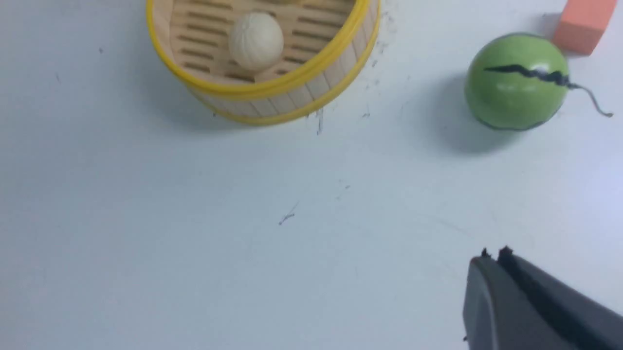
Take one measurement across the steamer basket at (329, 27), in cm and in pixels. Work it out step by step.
True size ≈ 18.6 cm
Edges: (164, 62), (365, 62)
Size in pixels = 365 - 164 = 201 px
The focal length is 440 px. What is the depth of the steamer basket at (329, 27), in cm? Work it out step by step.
Distance from the camera = focal length · true size / size in pixels = 440 · 18.6 / 201 = 40.7 cm
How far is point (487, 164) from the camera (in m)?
0.378
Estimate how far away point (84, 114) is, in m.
0.504
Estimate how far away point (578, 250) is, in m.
0.342
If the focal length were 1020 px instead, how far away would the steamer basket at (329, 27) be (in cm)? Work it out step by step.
Distance from the camera = focal length · true size / size in pixels = 1020 · 18.6 / 201 = 94.4 cm
